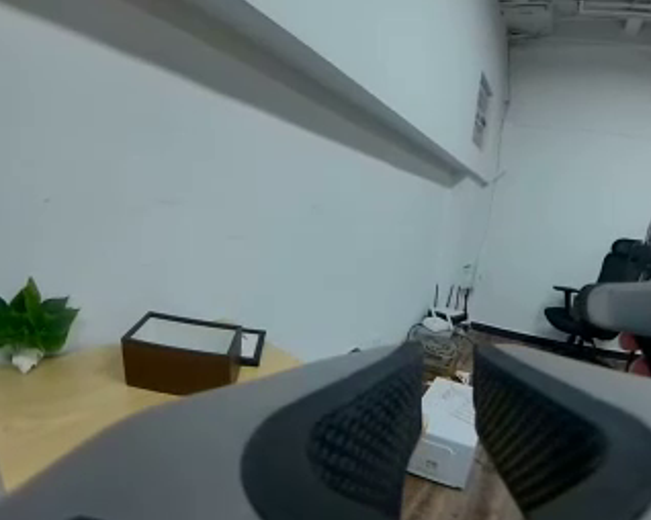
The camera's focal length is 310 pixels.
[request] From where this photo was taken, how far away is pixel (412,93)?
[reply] approximately 3.6 feet
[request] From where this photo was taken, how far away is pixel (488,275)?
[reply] approximately 8.5 feet
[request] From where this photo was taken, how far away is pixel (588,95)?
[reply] approximately 6.0 feet
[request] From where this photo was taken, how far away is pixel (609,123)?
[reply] approximately 5.7 feet
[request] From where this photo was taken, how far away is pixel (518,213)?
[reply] approximately 7.8 feet
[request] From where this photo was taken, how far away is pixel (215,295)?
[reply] approximately 3.0 feet
